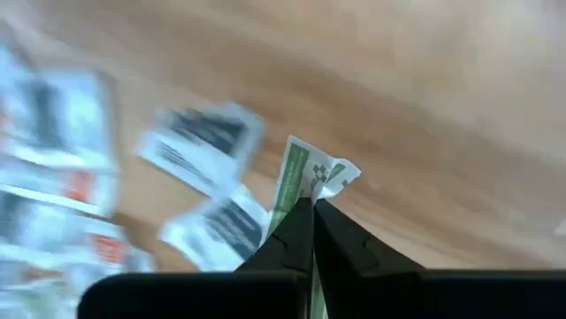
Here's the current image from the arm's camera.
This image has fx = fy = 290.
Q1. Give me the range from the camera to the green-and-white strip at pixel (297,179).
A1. About 148 mm.

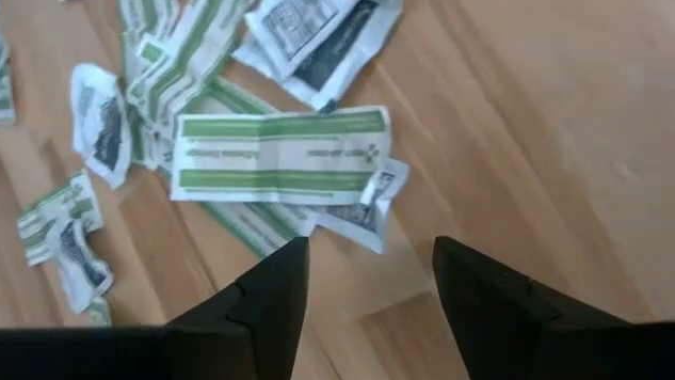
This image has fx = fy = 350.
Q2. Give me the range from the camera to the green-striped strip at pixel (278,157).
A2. About 131 mm.

